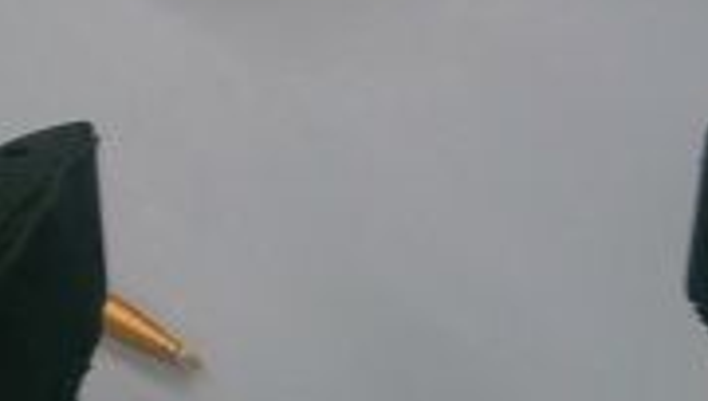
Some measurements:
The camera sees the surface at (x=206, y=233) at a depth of 21.6cm.
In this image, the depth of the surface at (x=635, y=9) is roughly 33.8cm.
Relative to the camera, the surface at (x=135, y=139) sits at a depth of 23.0cm.
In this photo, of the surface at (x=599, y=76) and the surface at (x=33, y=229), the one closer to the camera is the surface at (x=33, y=229).
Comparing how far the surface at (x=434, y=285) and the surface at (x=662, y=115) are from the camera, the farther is the surface at (x=662, y=115).
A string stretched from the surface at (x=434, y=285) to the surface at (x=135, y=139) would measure 8.8cm.
